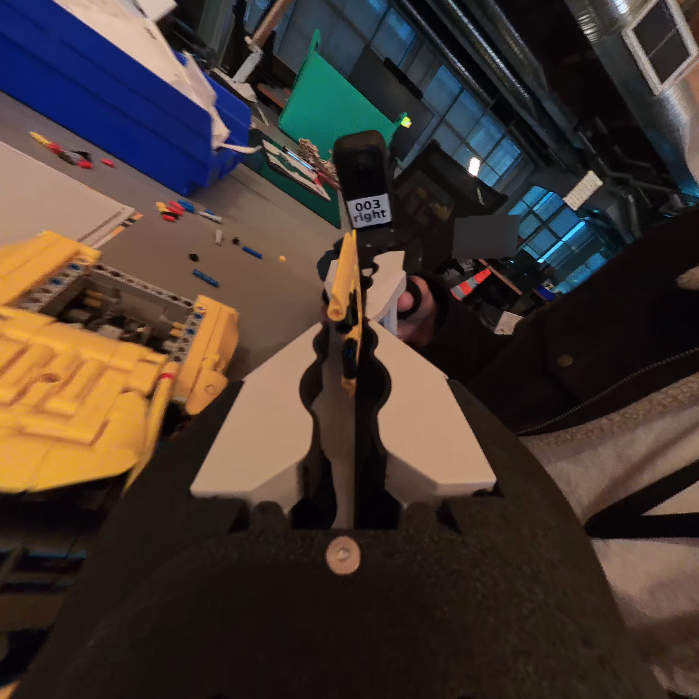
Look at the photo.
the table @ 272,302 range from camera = 32.9 cm
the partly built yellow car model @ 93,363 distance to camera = 11.2 cm
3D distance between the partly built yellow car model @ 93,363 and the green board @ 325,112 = 130.3 cm
